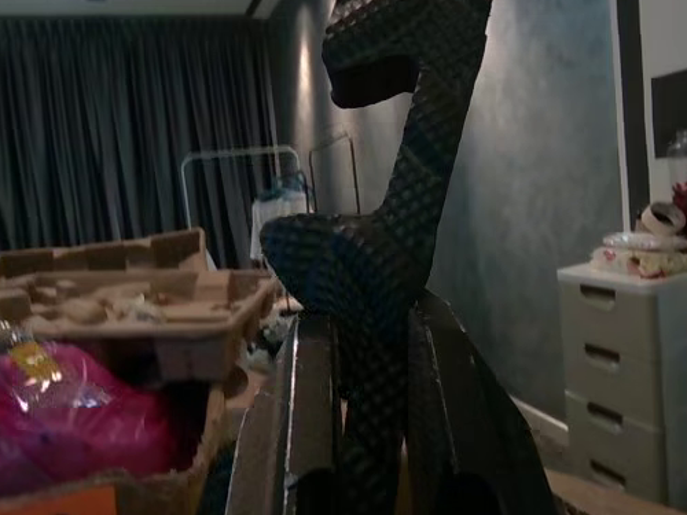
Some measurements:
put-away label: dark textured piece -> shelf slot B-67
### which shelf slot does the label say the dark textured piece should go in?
it should go in shelf slot B-67.

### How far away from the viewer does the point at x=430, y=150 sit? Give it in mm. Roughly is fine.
Roughly 101 mm.

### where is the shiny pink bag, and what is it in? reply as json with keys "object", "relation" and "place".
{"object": "shiny pink bag", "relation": "in", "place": "cardboard box"}

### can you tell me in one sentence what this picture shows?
a gripper holds up a dark, textured, curvy object in a dim room with curtains, open cardboard boxes on the left and a plastic drawer unit on the right.

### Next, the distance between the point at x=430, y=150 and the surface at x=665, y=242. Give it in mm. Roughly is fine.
Looks like 1311 mm.

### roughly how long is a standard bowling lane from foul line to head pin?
about 60 feet (18 m)

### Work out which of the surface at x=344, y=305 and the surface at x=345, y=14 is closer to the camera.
The closer one is the surface at x=344, y=305.

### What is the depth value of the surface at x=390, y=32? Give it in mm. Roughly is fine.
Close to 109 mm.

